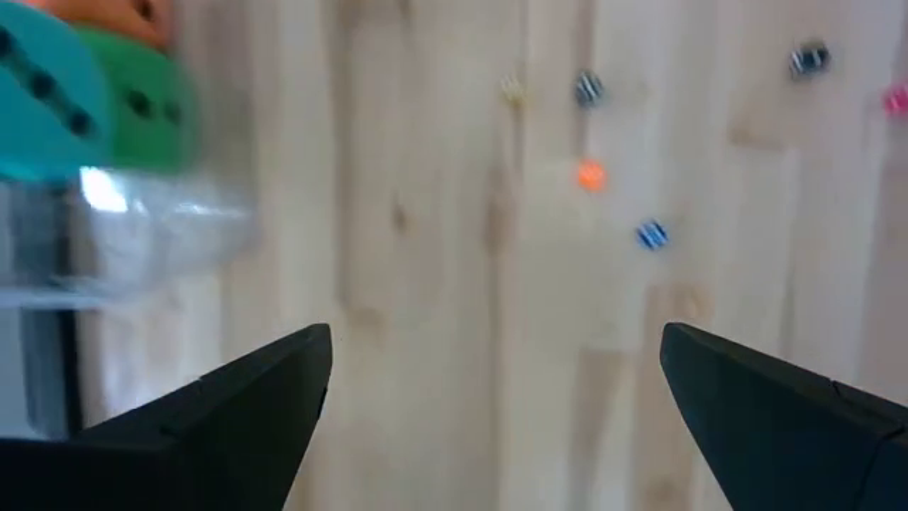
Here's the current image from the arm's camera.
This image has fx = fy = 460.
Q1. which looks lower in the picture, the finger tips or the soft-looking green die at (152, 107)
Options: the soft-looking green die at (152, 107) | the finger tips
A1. the finger tips

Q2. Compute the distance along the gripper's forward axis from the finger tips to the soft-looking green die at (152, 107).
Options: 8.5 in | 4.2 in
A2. 8.5 in

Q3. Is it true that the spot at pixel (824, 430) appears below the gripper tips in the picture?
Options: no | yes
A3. yes

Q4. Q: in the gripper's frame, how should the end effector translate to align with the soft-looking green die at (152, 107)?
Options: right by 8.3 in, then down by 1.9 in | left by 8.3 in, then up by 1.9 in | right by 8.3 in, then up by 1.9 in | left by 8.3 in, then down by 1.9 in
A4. left by 8.3 in, then up by 1.9 in

